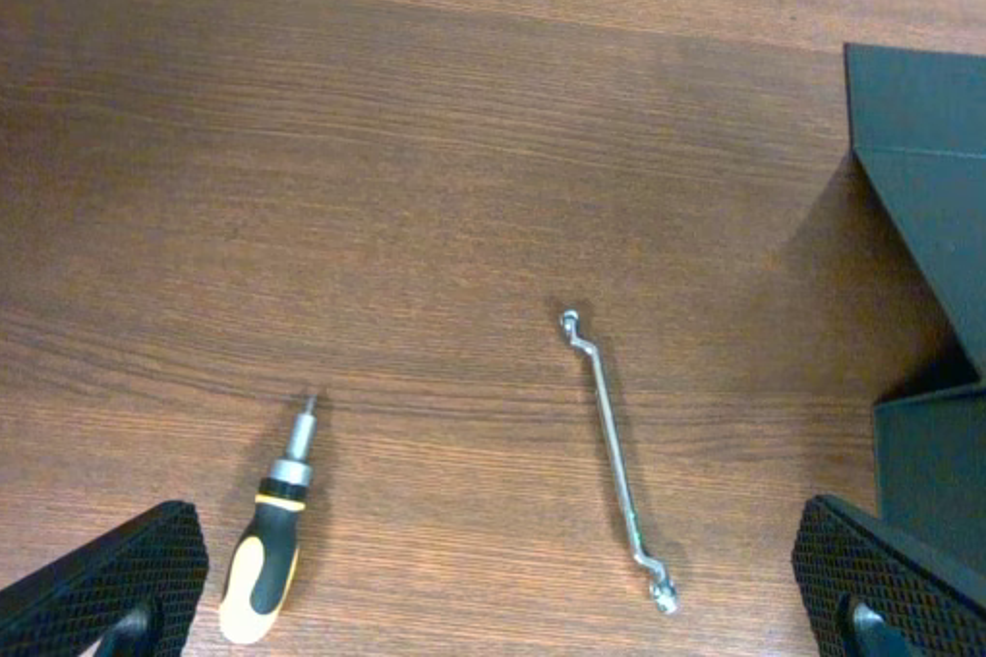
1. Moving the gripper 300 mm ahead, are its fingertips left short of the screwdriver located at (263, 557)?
no
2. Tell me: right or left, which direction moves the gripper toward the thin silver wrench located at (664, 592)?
right
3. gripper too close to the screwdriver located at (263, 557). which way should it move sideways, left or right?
right
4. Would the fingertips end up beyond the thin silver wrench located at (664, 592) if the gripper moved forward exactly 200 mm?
yes
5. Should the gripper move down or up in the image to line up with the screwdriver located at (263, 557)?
down
